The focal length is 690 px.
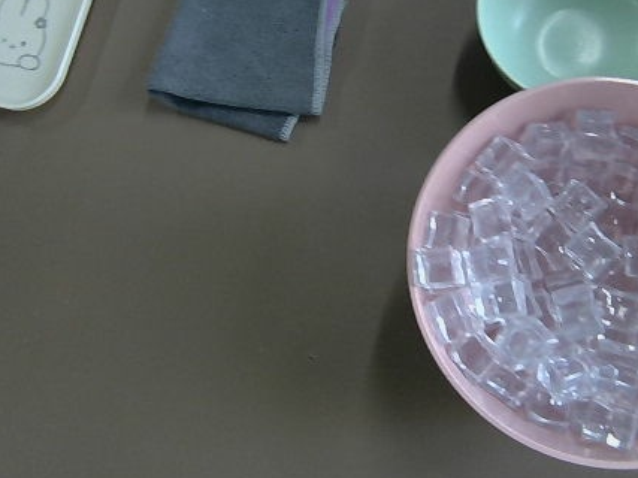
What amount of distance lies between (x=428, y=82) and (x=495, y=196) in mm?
129

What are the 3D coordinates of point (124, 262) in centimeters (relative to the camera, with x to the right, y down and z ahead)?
(-13.4, 1.6, 49.7)

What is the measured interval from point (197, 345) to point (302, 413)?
0.276 feet

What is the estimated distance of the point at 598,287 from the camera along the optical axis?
378 mm

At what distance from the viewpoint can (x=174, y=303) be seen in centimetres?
48.3

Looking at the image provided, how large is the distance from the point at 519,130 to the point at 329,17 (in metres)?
0.174

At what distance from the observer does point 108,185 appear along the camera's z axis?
20.13 inches

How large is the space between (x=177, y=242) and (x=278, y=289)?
3.18 inches

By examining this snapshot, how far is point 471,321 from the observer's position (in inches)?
14.37

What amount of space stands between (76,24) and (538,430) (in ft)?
1.434

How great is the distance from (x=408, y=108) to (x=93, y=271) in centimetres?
24.8

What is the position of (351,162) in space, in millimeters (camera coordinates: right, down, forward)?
(23, -53, 477)

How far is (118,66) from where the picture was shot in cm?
53.0

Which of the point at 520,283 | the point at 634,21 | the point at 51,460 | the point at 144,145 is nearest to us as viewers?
the point at 520,283

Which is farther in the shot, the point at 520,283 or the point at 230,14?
the point at 230,14

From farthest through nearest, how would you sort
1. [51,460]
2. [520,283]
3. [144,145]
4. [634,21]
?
[144,145] > [51,460] > [634,21] > [520,283]

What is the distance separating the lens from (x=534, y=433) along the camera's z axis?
0.343 m

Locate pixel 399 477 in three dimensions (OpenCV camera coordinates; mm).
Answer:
(50, 147, 430)

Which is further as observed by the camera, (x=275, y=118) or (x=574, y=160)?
(x=275, y=118)

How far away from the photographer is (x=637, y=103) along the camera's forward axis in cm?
36.5

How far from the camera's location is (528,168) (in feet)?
1.278

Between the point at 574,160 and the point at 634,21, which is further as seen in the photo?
the point at 634,21

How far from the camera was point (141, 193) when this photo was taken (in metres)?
0.505
